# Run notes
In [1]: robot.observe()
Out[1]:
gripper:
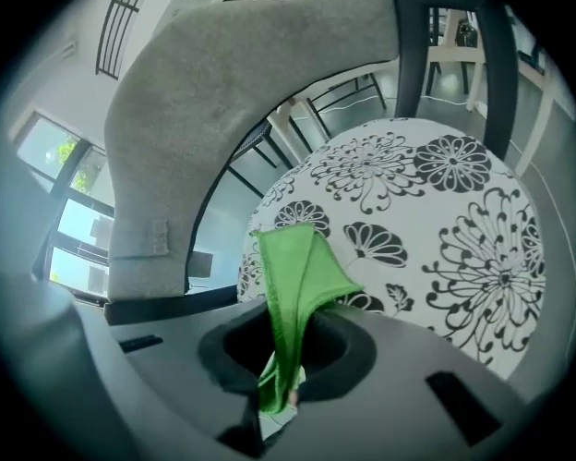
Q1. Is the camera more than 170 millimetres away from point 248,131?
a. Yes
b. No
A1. a

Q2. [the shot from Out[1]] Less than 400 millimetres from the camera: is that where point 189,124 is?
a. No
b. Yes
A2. b

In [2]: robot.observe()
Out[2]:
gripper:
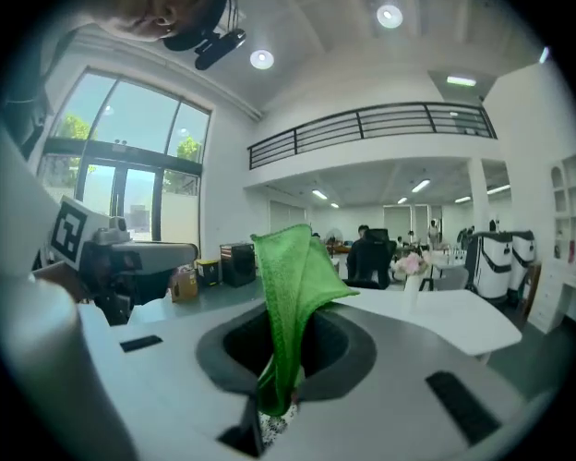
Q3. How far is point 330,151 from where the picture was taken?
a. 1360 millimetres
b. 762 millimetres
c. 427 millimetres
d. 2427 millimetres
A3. d

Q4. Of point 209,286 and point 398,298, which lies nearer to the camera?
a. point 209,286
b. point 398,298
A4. b

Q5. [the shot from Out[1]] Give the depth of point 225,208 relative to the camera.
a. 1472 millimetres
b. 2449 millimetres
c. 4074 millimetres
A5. a

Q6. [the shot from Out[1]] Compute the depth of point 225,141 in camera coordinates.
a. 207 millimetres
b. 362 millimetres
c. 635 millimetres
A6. a

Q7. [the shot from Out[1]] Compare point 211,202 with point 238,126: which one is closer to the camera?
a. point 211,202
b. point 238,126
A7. b

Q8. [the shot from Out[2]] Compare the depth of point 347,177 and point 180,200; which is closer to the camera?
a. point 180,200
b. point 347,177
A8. a

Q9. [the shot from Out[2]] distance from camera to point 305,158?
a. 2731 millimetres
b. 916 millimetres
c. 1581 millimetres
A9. a

